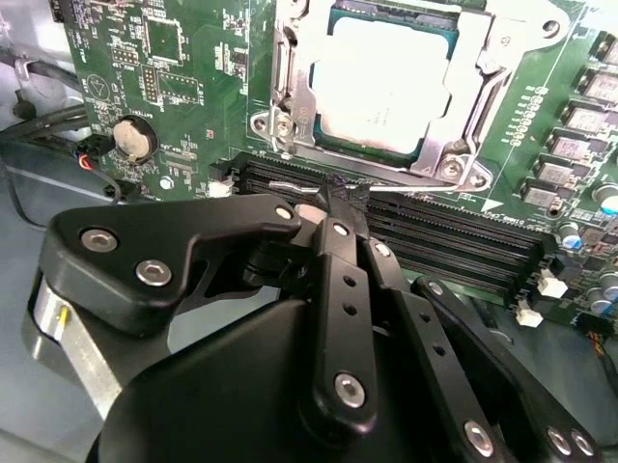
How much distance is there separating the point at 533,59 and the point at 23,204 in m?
0.245

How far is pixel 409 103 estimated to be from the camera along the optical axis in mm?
136

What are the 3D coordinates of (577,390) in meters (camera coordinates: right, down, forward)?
(0.113, 0.067, 0.158)

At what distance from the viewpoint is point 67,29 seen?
16.9cm

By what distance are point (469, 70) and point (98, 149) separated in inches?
6.79

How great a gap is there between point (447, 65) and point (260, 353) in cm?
11.0

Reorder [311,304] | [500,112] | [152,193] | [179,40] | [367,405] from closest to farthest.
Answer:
[367,405] → [311,304] → [500,112] → [179,40] → [152,193]

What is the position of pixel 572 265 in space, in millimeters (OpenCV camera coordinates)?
(101, 14, 145)

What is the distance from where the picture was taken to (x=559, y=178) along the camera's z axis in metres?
0.137

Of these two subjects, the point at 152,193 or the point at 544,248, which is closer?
the point at 544,248

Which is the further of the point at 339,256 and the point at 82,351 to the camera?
the point at 339,256

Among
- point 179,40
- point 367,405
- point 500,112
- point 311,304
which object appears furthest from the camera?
point 179,40

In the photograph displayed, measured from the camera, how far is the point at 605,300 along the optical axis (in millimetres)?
158

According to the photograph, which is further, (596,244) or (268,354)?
(596,244)

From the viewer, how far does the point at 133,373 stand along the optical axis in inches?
2.52

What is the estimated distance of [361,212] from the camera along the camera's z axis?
14.7 cm

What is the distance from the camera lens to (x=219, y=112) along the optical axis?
171 mm

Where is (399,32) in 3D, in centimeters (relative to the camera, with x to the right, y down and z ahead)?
(3.0, -6.4, 12.4)

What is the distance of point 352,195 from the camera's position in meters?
0.154

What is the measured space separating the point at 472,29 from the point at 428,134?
0.119 ft

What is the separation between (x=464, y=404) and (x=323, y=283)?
1.46 inches

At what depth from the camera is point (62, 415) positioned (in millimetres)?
130

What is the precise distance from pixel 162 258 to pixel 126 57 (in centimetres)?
13.5
